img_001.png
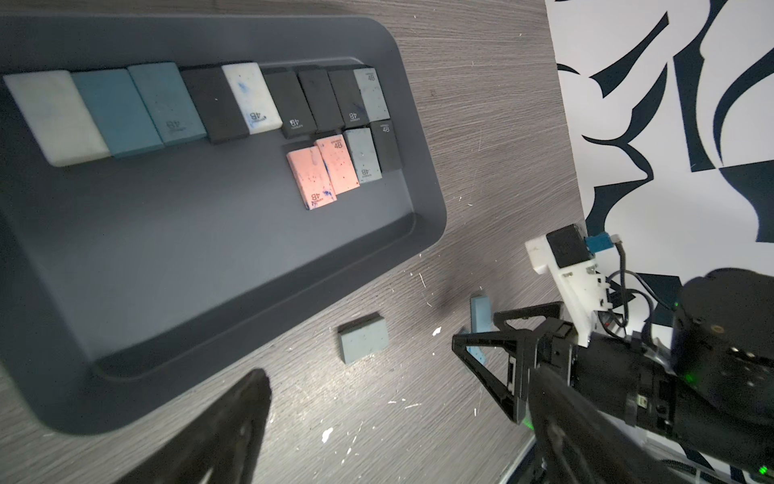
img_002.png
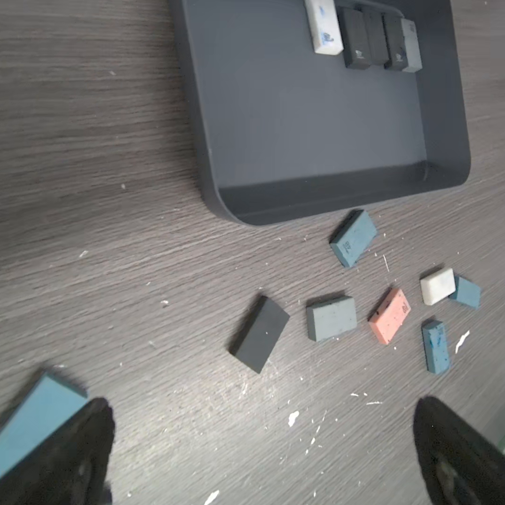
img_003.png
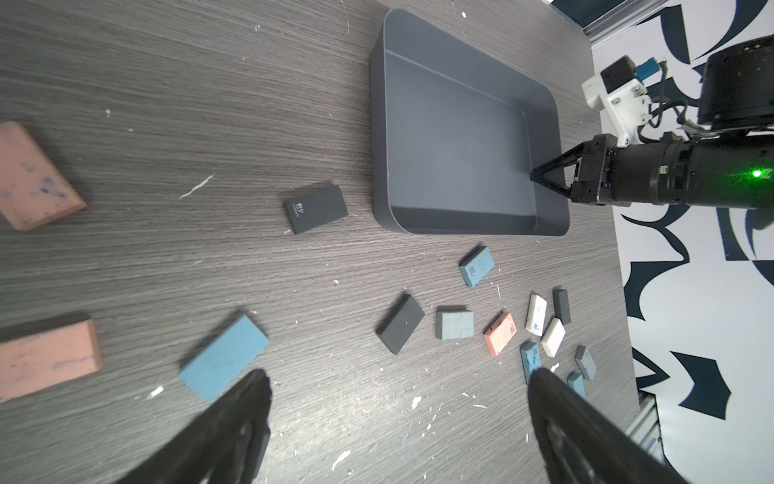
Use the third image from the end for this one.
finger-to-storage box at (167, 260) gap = 6.7 inches.
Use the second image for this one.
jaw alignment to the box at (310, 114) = Right: 1.7 inches and up: 2.3 inches.
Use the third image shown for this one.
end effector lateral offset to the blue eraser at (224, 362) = Left: 4.2 inches.
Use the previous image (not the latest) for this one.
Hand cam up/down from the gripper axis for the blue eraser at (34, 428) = Down.
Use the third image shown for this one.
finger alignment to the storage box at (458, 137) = Right: 2.9 inches and up: 1.5 inches.
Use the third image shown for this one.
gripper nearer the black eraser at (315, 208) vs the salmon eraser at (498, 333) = The black eraser.
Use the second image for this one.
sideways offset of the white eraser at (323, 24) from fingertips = Right: 2.1 inches.
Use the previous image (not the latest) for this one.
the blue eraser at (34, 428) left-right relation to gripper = Left.
